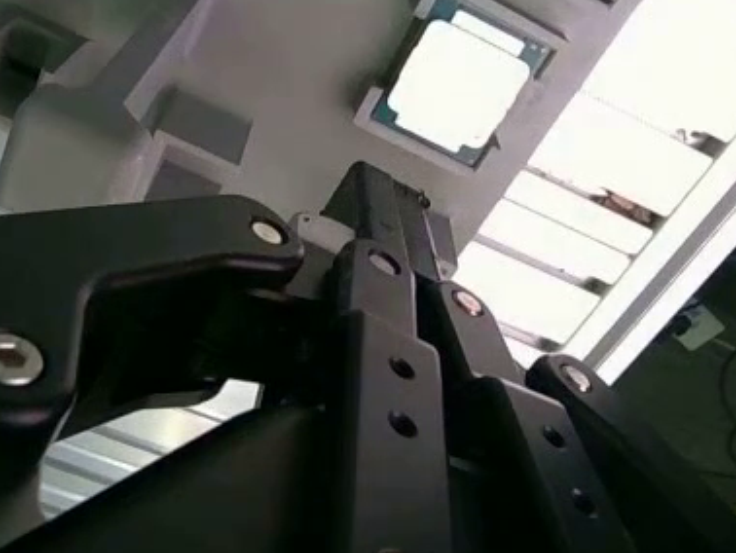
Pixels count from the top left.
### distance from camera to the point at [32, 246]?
8.5 centimetres

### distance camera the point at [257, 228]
11.5 centimetres

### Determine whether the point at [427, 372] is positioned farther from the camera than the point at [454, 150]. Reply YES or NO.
NO

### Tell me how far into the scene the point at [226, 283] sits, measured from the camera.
10.5 centimetres

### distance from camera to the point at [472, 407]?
10.6 centimetres

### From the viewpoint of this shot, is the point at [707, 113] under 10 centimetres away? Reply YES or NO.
NO

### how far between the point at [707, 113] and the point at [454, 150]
10.6 centimetres

